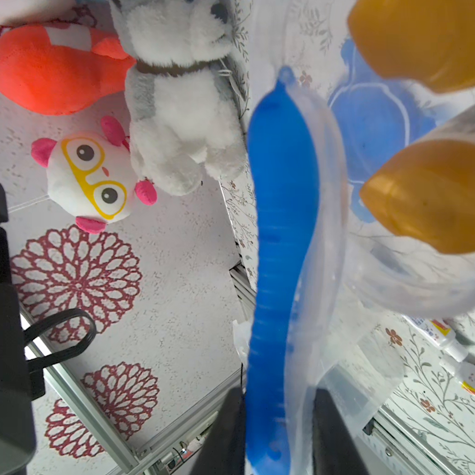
left or right the toothpaste tube seen at (437, 332)	Right
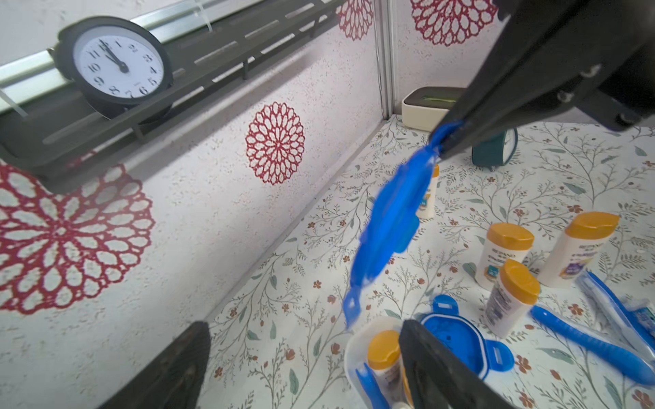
left or right the bottle seen at (508, 244)	Right
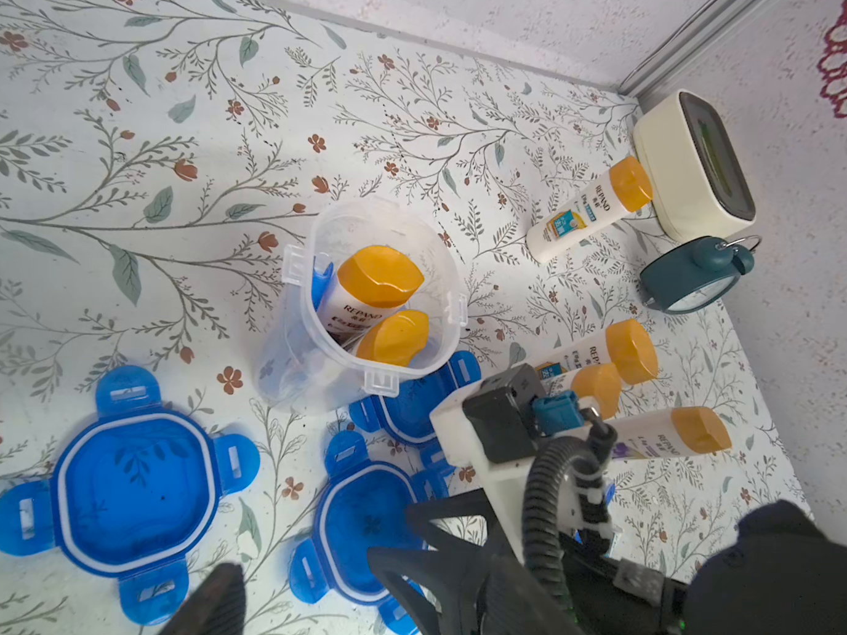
left or right the blue lid seen at (401, 414)	Right
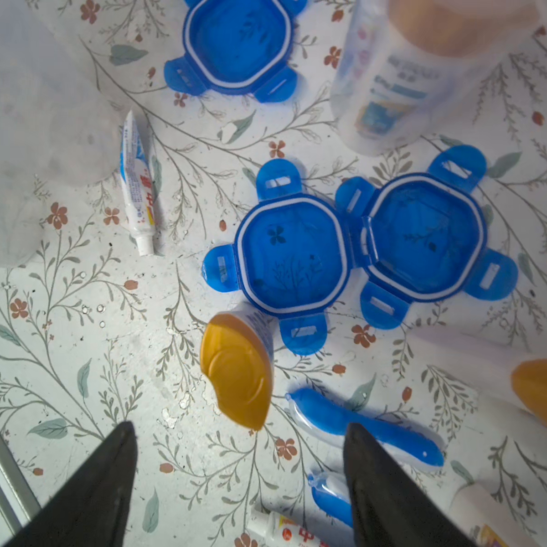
left or right the small white toothpaste tube seen at (135, 167)	Left
